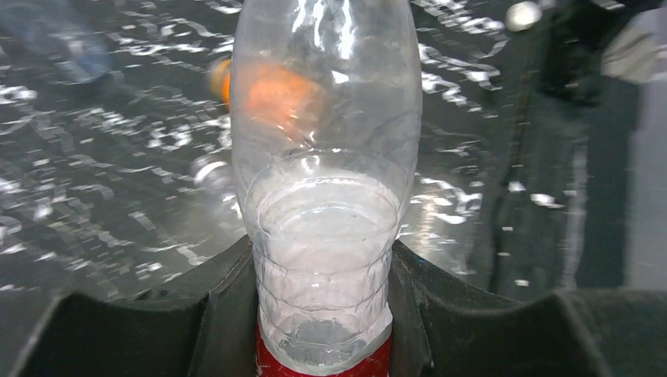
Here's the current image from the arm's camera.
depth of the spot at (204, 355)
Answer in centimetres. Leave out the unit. 6.8
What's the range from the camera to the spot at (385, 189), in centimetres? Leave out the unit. 9.3
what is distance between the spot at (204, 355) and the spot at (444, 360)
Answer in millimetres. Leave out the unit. 46
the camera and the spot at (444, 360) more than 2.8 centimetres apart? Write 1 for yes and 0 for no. 1
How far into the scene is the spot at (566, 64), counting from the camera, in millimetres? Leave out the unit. 393
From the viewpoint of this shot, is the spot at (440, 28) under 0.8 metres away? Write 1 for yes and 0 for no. 1
